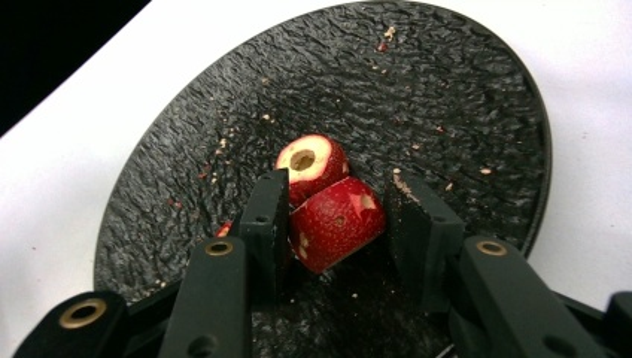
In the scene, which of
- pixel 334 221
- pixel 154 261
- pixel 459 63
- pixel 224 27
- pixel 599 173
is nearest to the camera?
pixel 334 221

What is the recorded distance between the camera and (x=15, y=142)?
363mm

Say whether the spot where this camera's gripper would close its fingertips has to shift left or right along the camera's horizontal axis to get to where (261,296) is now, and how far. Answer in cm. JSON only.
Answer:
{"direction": "left", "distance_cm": 2.1}

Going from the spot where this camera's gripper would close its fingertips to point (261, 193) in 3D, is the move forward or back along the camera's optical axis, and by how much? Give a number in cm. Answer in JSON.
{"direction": "back", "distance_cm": 2.5}

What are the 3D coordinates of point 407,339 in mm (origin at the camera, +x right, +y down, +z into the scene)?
(23, 41, 82)

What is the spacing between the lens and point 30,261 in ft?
0.770

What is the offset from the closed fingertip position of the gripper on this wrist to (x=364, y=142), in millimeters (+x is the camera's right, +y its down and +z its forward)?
(13, -23, 33)

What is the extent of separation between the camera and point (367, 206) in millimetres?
92

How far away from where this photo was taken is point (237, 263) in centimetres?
6.4

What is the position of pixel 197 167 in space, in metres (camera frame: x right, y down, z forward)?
(-0.067, -0.006, 0.185)

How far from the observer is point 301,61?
19.1 cm

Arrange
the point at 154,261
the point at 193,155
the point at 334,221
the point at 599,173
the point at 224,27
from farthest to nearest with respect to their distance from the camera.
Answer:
the point at 224,27, the point at 193,155, the point at 154,261, the point at 599,173, the point at 334,221

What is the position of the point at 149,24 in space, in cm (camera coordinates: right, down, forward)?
(-20.3, -18.8, 39.4)

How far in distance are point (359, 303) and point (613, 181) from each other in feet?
0.311

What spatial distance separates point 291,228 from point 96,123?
307 millimetres

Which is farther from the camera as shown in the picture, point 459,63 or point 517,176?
point 459,63

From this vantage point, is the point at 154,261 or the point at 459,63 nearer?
the point at 459,63

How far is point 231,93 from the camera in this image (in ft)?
0.668

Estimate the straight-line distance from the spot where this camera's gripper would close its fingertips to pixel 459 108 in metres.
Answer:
0.060

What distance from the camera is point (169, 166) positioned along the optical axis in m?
0.191

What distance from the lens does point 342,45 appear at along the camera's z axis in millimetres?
181

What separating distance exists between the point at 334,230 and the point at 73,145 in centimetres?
32.3

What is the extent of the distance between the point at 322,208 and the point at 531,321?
0.054 meters

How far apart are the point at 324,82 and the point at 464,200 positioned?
10.1 cm

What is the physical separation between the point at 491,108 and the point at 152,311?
121mm

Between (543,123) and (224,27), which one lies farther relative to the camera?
(224,27)

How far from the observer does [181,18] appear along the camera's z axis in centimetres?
36.7
